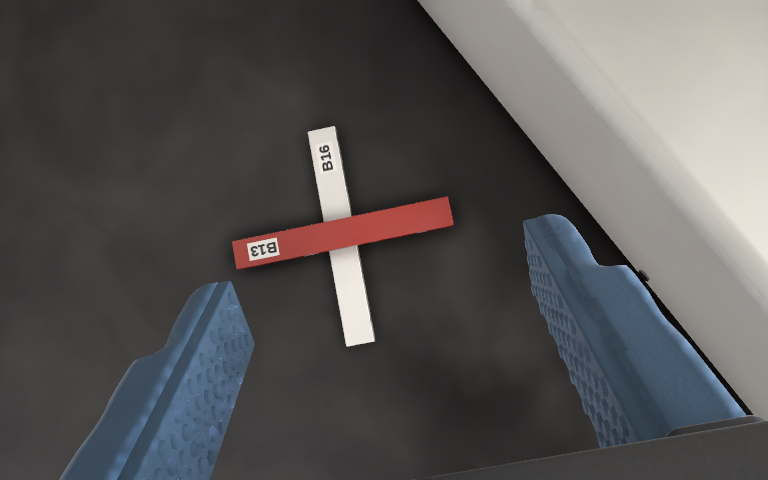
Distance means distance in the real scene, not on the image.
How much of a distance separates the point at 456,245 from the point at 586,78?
112mm

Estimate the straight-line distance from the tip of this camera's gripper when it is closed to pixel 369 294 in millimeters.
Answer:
124

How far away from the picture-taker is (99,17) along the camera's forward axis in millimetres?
301

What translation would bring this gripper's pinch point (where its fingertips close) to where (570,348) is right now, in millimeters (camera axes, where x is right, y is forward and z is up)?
(35, -39, -9)

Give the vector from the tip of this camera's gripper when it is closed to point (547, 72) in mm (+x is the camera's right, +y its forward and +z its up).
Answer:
(51, 37, 63)

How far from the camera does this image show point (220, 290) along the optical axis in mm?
147

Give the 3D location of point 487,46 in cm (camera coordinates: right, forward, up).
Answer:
(3.8, 22.4, 7.2)

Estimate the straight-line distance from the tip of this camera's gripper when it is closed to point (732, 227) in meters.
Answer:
0.098

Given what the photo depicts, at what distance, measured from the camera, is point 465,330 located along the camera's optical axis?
26.9cm

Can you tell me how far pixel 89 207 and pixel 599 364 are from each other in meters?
0.269

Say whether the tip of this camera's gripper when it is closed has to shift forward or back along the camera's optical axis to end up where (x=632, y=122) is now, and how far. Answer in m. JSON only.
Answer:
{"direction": "forward", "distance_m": 0.019}

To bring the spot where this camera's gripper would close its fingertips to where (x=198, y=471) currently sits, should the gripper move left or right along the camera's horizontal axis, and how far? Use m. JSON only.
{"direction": "left", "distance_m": 0.034}

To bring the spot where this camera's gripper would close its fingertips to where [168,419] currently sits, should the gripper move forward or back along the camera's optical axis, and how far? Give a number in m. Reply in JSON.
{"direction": "back", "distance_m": 0.045}

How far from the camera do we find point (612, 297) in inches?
4.19

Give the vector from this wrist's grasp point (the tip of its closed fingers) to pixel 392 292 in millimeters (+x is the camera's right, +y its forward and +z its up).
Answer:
(4, 122, -13)

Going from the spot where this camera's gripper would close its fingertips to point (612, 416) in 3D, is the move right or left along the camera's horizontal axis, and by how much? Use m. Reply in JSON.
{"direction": "right", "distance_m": 0.034}

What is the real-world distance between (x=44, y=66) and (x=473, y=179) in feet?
0.721

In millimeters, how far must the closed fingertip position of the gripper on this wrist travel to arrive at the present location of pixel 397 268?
123

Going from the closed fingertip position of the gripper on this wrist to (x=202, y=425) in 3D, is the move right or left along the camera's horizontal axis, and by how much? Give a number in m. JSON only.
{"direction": "left", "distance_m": 0.035}

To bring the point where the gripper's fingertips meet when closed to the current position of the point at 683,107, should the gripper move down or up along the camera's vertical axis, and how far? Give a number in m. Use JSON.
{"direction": "up", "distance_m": 0.048}
